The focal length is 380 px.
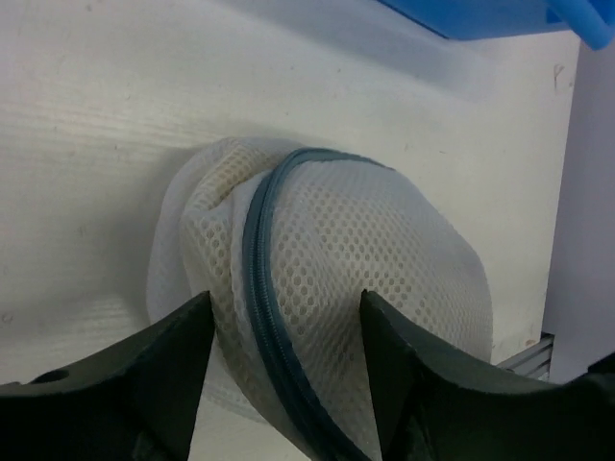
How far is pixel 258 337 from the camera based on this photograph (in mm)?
122

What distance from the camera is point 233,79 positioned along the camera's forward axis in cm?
22.2

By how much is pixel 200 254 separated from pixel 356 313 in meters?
0.060

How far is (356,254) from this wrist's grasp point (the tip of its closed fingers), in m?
0.030

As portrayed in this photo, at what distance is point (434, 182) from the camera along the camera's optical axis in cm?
37.9

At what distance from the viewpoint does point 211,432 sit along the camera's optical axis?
0.787ft

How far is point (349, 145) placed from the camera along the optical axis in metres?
0.292

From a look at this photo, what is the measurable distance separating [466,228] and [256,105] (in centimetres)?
30.3

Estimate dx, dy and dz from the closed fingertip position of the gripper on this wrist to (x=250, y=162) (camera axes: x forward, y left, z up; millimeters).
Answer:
(27, 22, 58)

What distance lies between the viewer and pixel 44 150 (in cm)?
16.5

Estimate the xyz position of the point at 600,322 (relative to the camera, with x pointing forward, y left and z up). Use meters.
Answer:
(0.647, -0.500, -0.155)

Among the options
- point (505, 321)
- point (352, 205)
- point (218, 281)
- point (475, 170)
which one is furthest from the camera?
point (505, 321)

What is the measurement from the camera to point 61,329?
0.583 ft

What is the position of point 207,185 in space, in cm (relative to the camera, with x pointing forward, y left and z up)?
(16.2, 4.6, 2.1)

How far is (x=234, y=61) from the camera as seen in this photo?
0.220 meters

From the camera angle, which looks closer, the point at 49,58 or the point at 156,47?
the point at 49,58

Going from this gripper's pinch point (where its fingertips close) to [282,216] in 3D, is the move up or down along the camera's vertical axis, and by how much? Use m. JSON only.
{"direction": "up", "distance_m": 0.031}

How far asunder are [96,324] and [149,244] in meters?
0.047

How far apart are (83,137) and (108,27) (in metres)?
0.054

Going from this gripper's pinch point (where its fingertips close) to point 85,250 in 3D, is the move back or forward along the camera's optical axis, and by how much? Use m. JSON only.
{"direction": "forward", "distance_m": 0.032}

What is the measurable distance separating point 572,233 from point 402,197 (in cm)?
64.9

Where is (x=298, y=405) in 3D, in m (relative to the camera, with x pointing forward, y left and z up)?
(0.119, 0.005, -0.055)

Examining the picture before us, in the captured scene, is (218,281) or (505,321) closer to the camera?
(218,281)

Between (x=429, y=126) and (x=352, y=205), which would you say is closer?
(x=352, y=205)

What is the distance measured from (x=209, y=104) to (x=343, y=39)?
123 mm

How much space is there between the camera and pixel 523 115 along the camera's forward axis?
50.5 cm

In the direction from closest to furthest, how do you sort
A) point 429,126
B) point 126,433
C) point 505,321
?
point 126,433 → point 429,126 → point 505,321
